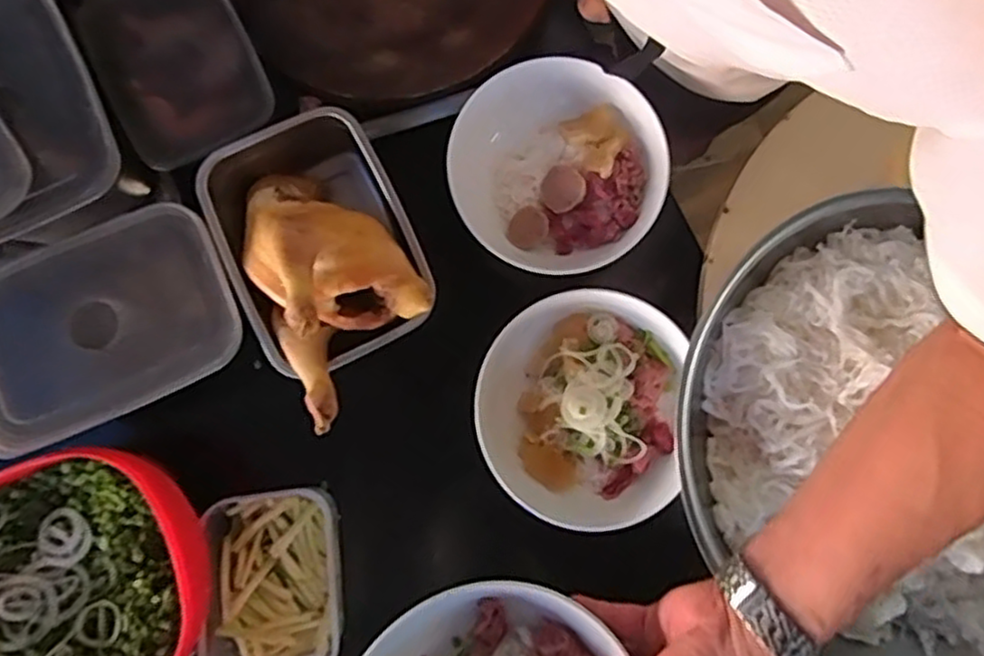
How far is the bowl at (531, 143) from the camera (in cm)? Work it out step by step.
Opposite edges: (446, 165), (671, 165)
Physical span: about 21.0 cm
Span in pixels = 671 - 446 = 225 px
Focal length: about 700 px
Depth = focal length * physical span / span in pixels = 700 * 21.0 / 225 = 65.3 cm
